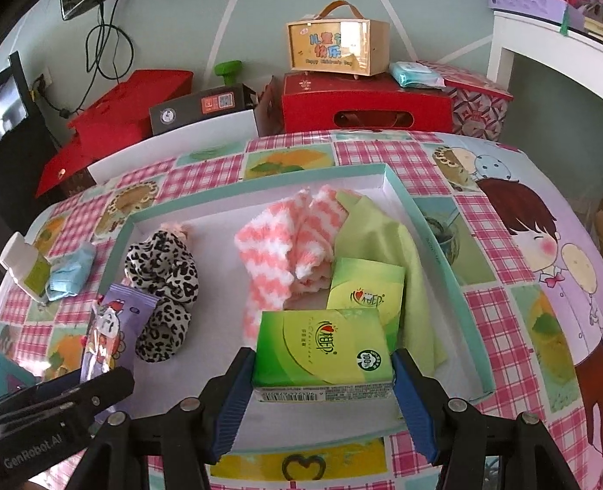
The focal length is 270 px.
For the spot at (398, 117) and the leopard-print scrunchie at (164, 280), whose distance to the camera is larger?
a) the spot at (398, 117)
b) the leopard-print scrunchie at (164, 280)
a) the spot at (398, 117)

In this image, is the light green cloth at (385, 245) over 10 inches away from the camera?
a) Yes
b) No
b) No

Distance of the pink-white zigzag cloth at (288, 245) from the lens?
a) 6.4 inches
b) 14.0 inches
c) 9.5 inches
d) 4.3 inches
a) 6.4 inches

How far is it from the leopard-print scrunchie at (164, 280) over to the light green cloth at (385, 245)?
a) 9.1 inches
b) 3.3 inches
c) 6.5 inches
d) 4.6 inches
c) 6.5 inches

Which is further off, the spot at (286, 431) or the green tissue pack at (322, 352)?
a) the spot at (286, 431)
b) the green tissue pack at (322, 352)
a) the spot at (286, 431)

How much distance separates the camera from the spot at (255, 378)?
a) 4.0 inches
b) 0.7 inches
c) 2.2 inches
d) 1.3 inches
a) 4.0 inches

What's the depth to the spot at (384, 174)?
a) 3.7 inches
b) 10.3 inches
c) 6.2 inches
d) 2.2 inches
b) 10.3 inches

